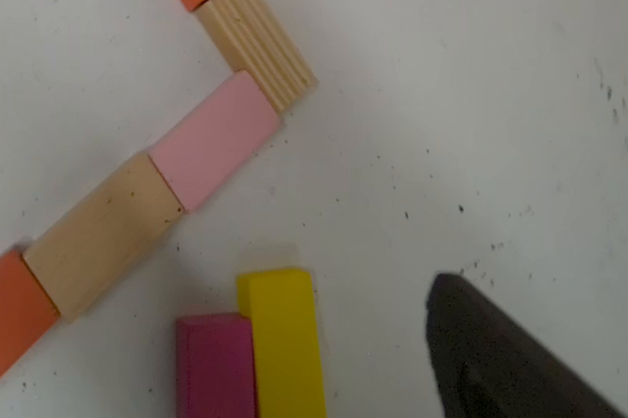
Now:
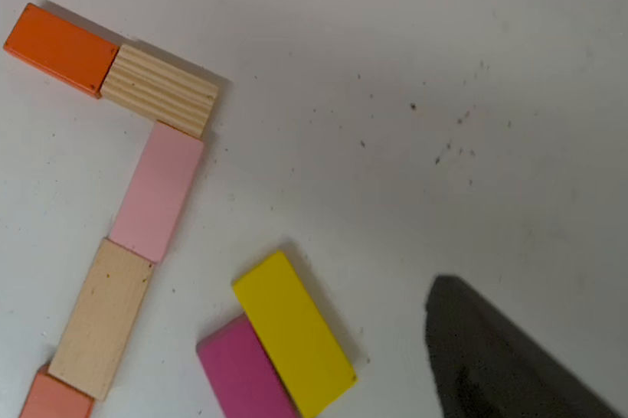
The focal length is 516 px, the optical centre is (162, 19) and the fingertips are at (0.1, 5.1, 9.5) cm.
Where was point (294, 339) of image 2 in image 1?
[284, 367]
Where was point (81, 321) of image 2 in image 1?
[84, 224]
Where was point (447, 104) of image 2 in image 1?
[488, 225]
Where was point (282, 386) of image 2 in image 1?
[256, 407]
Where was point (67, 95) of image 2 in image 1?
out of view
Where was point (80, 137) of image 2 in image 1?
[153, 37]
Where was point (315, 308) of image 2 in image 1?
[315, 348]
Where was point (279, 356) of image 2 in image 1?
[263, 374]
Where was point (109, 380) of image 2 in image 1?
[86, 304]
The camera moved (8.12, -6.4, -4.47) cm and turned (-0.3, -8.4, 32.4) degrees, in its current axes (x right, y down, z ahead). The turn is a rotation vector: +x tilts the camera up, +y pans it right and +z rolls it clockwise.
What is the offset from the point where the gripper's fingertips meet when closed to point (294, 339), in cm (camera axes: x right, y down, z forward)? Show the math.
Match in image 1: (284, 367)
Lens distortion: small
Without the rotation = (284, 367) rotated by (0.3, 8.4, -32.4) degrees = (546, 239)
Parallax in x = 546 - 294 = 252 px
Pixels from centre = 546 - 162 = 384 px
Depth = (focal length × move right - pixels from centre × move ahead) / parallax = (516 × 8.12 - 384 × (-4.47)) / 252 = (4189.92 - (-1716.48)) / 252 = 5906.4 / 252 = 23.4 cm
Right of the camera ≈ 6.0 cm
Down from the camera ≈ 13.5 cm
Offset = (right, down, depth) - fingertips = (6.0, 13.5, 23.4) - (0.1, 5.1, 9.5) = (5.9, 8.4, 13.9) cm
Between the fingers? no
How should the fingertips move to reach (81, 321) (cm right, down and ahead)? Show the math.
Match in image 1: (84, 224)
Lens distortion: small
Without the rotation = (84, 224) rotated by (0.3, 8.4, -32.4) degrees = (278, 211)
Parallax in x = 278 - 81 = 197 px
Pixels from centre = 278 - 162 = 116 px
Depth = (focal length × move right - pixels from centre × move ahead) / parallax = (516 × 8.12 - 116 × (-4.47)) / 197 = (4189.92 - (-518.52)) / 197 = 4708.44 / 197 = 23.9 cm
Right of the camera ≈ -3.8 cm
Down from the camera ≈ 13.1 cm
Offset = (right, down, depth) - fingertips = (-3.8, 13.1, 23.9) - (0.1, 5.1, 9.5) = (-3.9, 8.0, 14.4) cm
Between the fingers? no
